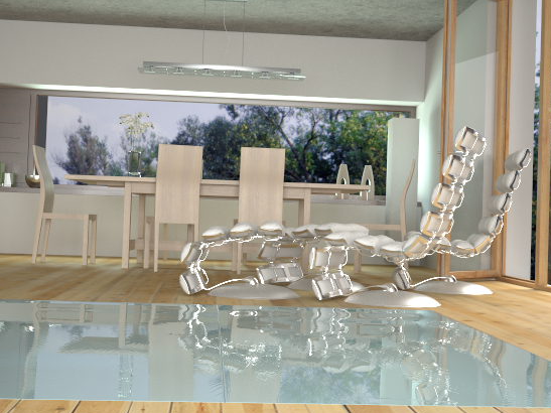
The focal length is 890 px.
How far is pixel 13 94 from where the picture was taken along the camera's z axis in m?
9.76

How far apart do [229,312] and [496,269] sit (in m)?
3.81

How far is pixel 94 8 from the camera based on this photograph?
8731 mm

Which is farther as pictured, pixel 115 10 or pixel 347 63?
pixel 347 63

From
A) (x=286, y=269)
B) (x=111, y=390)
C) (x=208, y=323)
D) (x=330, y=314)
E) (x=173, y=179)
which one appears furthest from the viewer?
(x=173, y=179)

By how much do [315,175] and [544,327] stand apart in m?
6.16

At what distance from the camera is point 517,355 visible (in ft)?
10.2

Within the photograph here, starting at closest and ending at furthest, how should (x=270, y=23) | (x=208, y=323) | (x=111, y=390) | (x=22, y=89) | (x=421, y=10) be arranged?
1. (x=111, y=390)
2. (x=208, y=323)
3. (x=421, y=10)
4. (x=270, y=23)
5. (x=22, y=89)

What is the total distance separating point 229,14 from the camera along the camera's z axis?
28.8 ft

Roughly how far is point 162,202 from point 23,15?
10.6 feet

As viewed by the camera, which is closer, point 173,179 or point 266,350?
point 266,350

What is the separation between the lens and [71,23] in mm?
9455

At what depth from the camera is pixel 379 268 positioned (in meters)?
8.80

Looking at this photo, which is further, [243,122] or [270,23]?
[243,122]

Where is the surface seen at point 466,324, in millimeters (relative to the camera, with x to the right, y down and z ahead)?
(864, 534, 4026)

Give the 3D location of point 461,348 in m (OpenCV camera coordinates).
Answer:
(0.68, 0.52, 3.25)

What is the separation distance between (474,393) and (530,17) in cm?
584

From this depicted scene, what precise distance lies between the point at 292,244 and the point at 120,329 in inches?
109

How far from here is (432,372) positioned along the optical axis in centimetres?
270

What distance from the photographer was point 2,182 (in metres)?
9.48

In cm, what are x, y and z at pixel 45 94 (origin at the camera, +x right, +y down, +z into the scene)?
(-252, -123, 982)

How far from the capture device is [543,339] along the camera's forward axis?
11.7 ft

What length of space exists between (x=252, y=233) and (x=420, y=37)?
17.1 feet
